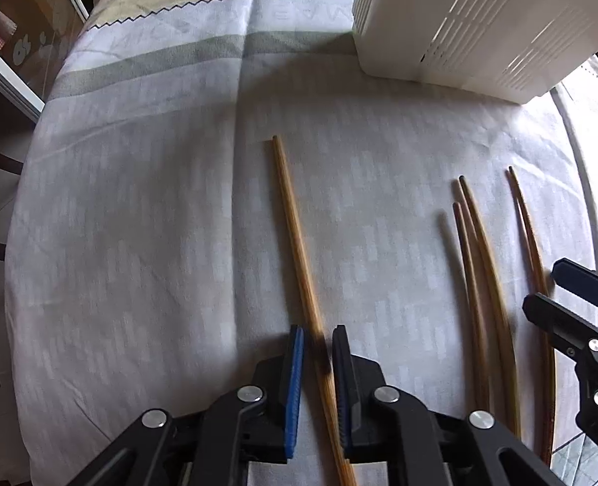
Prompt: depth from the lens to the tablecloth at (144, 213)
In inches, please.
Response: Roughly 5.3 inches.

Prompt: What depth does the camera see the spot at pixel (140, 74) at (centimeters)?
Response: Looks like 15.1 centimeters.

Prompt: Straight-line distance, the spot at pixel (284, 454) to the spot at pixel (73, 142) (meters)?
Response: It's about 0.190 meters.

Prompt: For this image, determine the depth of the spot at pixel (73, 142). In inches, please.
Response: About 5.5 inches from the camera.

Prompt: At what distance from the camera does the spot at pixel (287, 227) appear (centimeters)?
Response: Close to 13.6 centimeters.

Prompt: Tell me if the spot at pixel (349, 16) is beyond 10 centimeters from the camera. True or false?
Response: true

